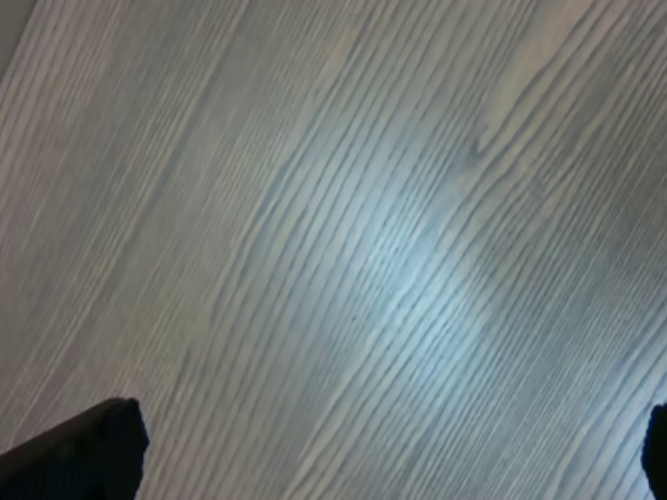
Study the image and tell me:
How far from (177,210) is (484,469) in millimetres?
306

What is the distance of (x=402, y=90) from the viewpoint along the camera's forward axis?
1.276 ft

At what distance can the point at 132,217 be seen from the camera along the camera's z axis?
45.5 cm

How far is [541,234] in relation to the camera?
14.48 inches

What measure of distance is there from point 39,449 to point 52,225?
17.60 inches

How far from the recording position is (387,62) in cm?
39.1

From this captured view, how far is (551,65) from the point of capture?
0.359 meters

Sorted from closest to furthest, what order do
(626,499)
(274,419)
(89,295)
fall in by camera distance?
(626,499)
(274,419)
(89,295)

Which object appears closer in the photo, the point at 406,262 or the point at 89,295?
the point at 406,262

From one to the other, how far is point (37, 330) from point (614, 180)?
0.475 m

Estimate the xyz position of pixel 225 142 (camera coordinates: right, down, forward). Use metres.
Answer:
(-0.082, -0.084, 0.429)

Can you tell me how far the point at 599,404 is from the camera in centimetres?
36.4

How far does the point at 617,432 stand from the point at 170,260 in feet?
1.177

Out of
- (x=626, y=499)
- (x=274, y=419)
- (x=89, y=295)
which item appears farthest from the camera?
(x=89, y=295)

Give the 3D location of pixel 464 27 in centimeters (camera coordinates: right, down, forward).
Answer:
(9.4, -16.0, 37.4)

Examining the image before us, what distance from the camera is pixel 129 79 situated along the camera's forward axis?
0.449 m

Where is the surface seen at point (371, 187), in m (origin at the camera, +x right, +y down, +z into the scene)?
(0.029, -0.046, 0.400)

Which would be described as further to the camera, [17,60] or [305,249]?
[17,60]

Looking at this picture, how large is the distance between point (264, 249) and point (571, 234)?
8.95 inches

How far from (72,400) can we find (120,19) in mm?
317

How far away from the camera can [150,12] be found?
17.36 inches

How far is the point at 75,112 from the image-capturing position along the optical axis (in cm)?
46.4

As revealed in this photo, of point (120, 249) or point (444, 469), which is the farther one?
point (120, 249)
